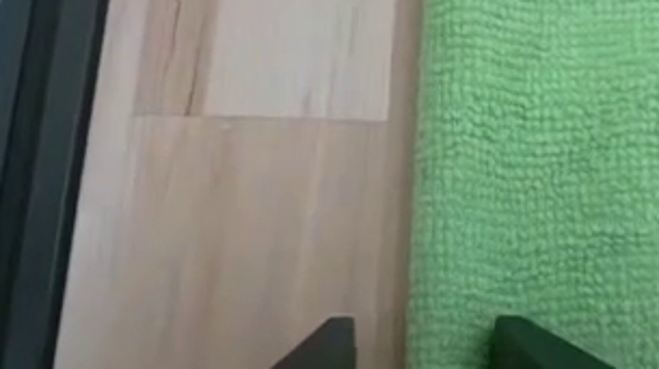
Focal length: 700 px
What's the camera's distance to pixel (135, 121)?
About 12.7 centimetres from the camera.

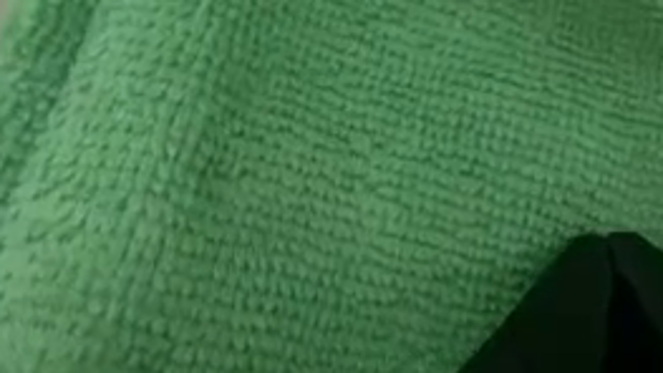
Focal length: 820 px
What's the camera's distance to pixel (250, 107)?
About 10.8 centimetres from the camera.

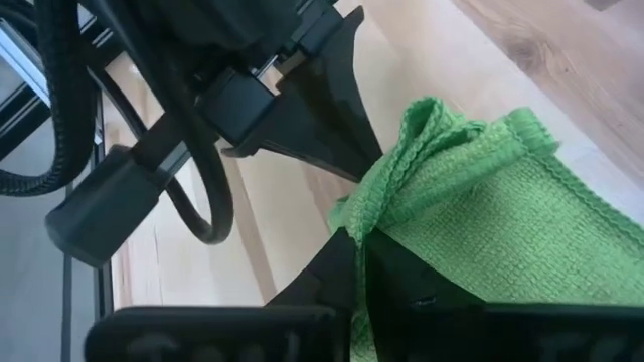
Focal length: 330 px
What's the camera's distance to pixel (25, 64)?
About 30.5 centimetres from the camera.

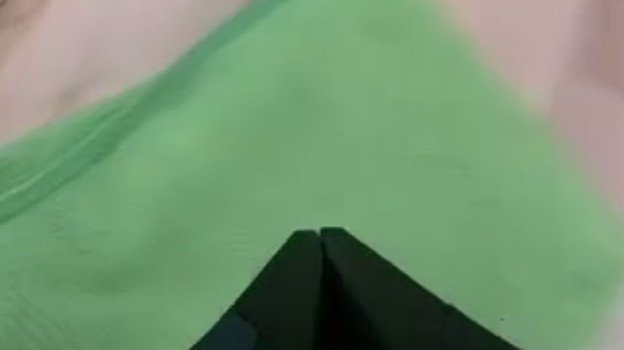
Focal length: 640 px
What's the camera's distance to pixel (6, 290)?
About 13.3 centimetres from the camera.

